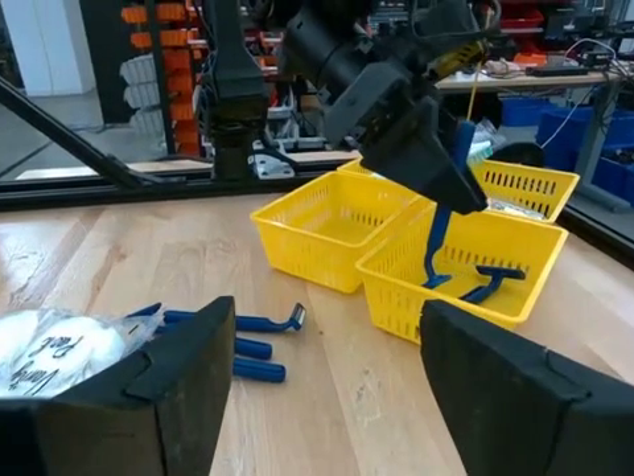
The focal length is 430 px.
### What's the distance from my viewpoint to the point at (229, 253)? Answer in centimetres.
43.8 cm.

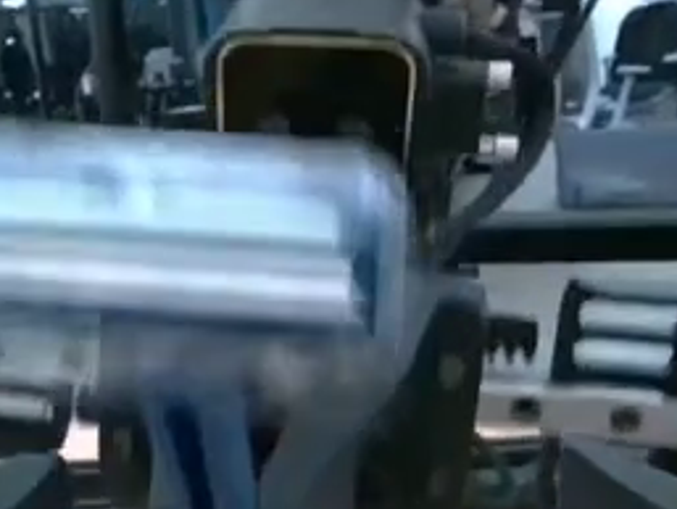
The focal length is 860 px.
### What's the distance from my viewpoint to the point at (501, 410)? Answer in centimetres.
20.3 cm.

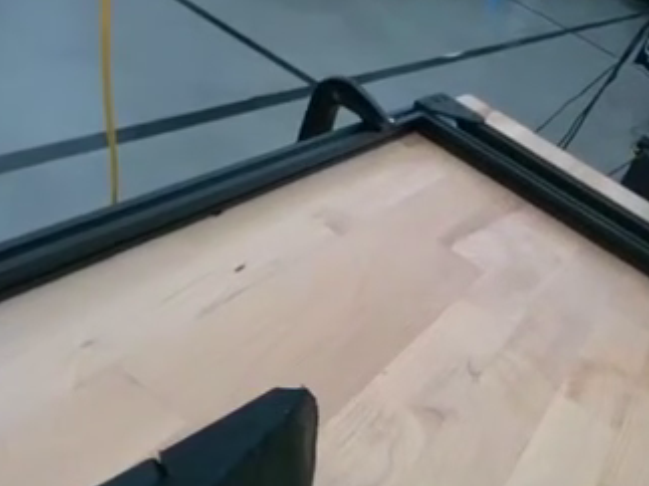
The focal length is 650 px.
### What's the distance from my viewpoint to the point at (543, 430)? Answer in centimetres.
37.0 cm.

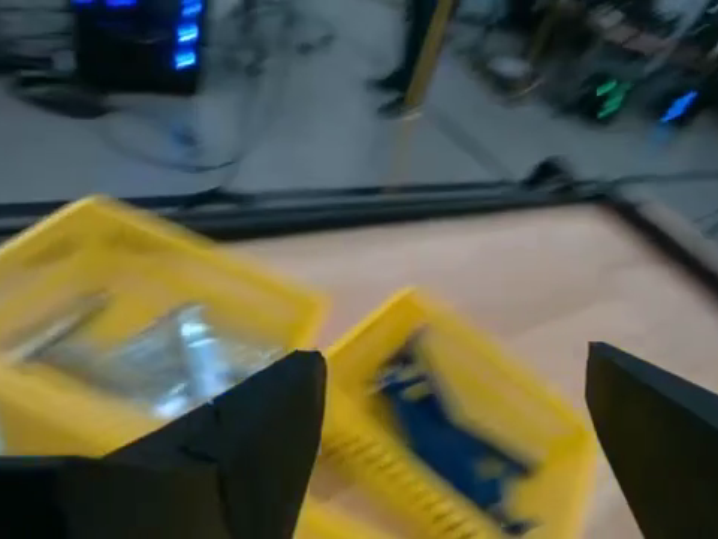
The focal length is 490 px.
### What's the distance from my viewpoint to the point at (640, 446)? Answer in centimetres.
8.0 cm.

